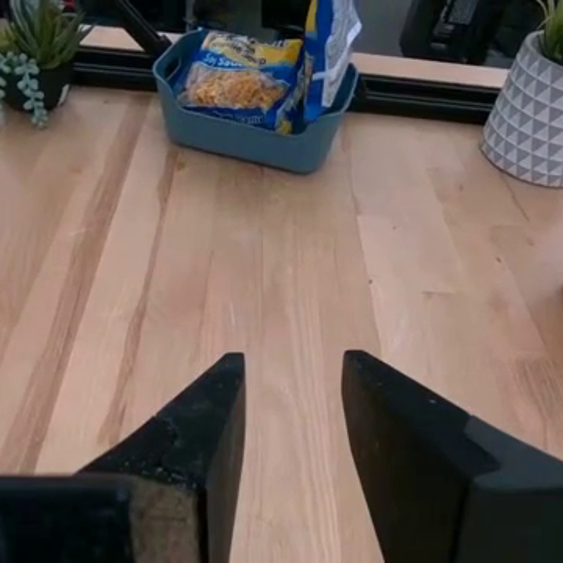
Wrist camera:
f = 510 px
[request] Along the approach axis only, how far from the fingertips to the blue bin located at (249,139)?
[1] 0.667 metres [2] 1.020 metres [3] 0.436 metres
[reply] 3
